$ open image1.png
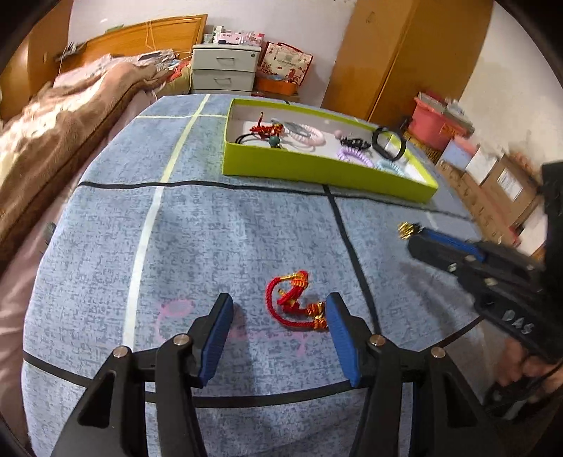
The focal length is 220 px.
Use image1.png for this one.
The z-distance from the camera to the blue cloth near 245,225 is 16 centimetres.
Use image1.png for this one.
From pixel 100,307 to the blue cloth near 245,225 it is 12 centimetres.
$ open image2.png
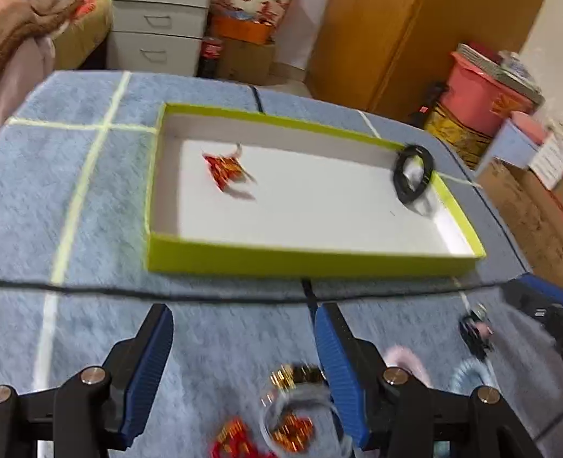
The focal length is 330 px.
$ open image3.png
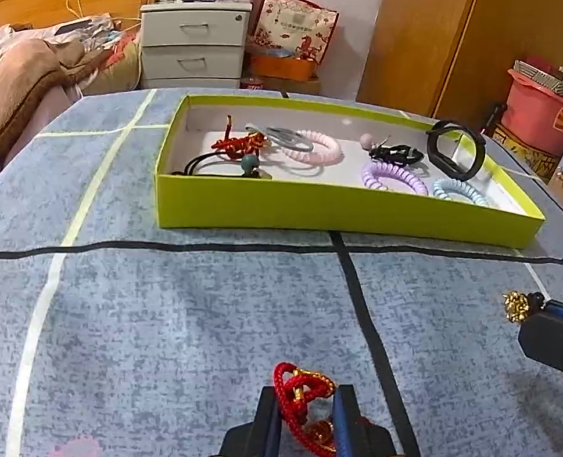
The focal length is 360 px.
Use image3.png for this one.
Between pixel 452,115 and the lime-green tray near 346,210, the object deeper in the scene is pixel 452,115.
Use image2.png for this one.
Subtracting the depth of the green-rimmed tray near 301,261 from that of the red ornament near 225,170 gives 5 centimetres.
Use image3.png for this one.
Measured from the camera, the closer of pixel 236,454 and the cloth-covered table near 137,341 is pixel 236,454.
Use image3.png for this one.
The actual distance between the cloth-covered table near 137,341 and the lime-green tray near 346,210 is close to 13 centimetres.
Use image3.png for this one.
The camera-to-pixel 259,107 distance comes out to 31 centimetres.
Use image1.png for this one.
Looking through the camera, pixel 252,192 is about 18 centimetres away.
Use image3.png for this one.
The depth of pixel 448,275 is 20 centimetres.
